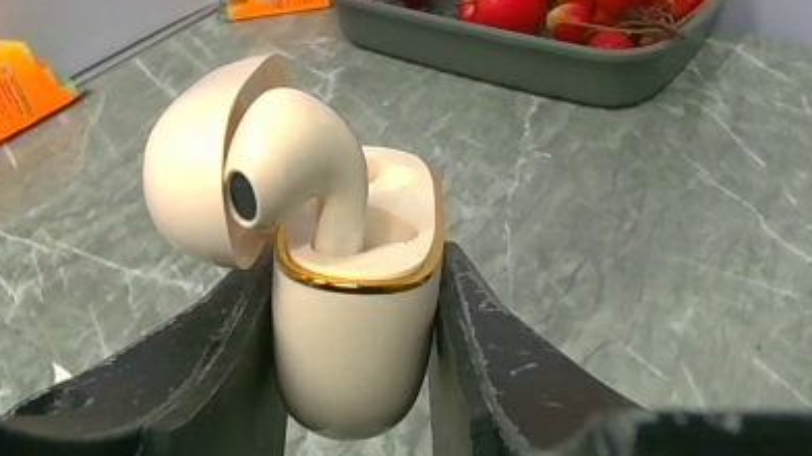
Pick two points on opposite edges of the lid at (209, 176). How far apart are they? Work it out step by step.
True size ≈ 2.5 cm
Edges: (201, 257), (221, 68)
Apparent size = √((221 - 201)² + (257 - 68)²) = 190 px
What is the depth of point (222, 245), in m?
0.099
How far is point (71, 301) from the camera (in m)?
0.537
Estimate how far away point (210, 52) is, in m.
0.799
